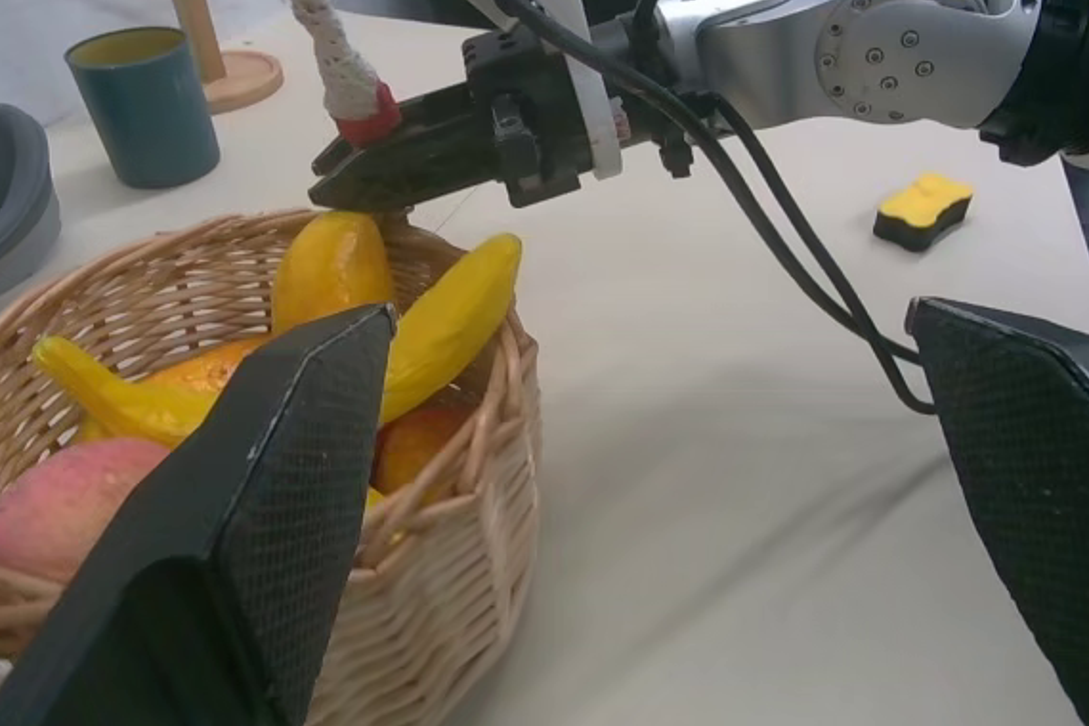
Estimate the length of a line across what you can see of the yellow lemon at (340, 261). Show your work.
True size ≈ 4.2 cm
Endpoints: (274, 281), (385, 249)
Size in pixels = √((385 - 274)² + (281 - 249)²) = 116 px
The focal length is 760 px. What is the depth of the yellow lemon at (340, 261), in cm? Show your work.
Depth = focal length × true size / size in pixels = 760 × 4.2 / 116 = 27.5 cm
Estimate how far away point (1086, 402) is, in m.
0.07
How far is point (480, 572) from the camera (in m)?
0.21
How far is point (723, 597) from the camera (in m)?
0.28
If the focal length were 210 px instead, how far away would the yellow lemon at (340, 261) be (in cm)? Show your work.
Depth = focal length × true size / size in pixels = 210 × 4.2 / 116 = 7.6 cm
